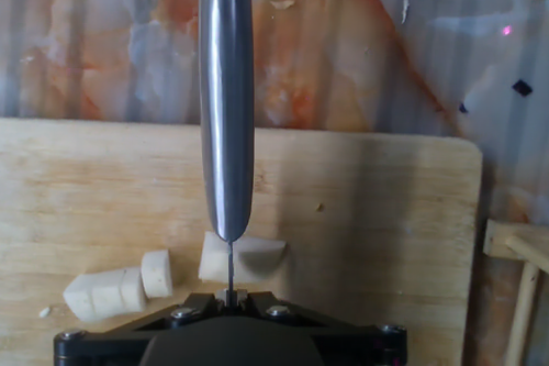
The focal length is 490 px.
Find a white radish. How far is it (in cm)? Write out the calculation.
Position in the image: (155, 259)
Edges: (153, 252), (159, 297)
Span in pixels = √((159 − 153)² + (297 − 252)²) = 45 px
Actual span ≈ 2.7 cm
Distance = focal length × actual span / span in pixels = 490 × 2.7 / 45 = 29.4 cm
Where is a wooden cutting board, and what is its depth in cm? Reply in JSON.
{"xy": [75, 195], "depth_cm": 31.1}
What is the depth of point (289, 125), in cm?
31.4
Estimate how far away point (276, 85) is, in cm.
31.1
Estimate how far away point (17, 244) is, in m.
0.317
